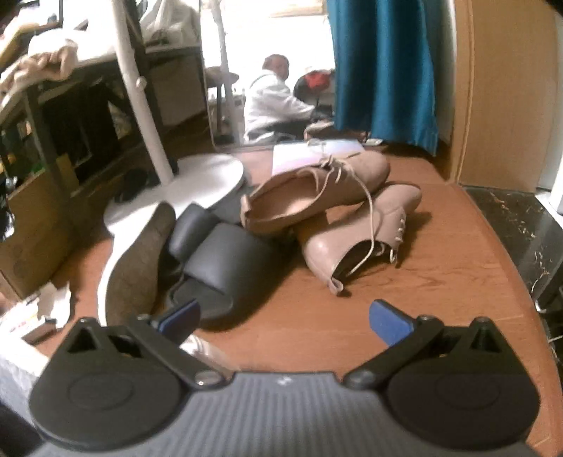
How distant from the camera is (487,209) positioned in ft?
1.432

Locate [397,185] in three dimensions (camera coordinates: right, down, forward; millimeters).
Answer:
(182, -86, 381)

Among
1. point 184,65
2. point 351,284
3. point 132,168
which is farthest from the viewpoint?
point 184,65

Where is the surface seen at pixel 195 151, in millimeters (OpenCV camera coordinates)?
(-313, -316, 861)

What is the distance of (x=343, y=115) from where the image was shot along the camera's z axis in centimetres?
67.2

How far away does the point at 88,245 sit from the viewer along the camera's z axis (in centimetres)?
49.7

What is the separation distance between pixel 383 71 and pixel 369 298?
0.557m

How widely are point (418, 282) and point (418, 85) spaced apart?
492 mm

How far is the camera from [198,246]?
1.221 ft

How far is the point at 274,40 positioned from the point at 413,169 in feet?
6.848

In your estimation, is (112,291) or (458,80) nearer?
(112,291)

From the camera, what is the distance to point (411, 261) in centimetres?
36.0

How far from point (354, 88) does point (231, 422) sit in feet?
2.481

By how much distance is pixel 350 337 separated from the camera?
0.284 m

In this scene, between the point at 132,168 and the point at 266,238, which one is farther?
the point at 132,168

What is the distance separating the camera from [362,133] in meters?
0.726

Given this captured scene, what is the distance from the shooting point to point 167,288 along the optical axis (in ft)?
1.201

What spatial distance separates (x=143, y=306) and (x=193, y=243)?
4.85 inches

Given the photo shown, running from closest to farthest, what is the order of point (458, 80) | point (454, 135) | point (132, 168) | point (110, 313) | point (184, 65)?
point (110, 313) → point (458, 80) → point (454, 135) → point (132, 168) → point (184, 65)

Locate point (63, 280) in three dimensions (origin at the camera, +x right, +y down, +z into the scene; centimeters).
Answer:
(-47.2, 8.8, 40.8)

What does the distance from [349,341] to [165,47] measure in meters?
0.949

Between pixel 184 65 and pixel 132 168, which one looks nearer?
pixel 132 168

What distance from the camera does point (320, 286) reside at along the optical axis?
35.0 cm
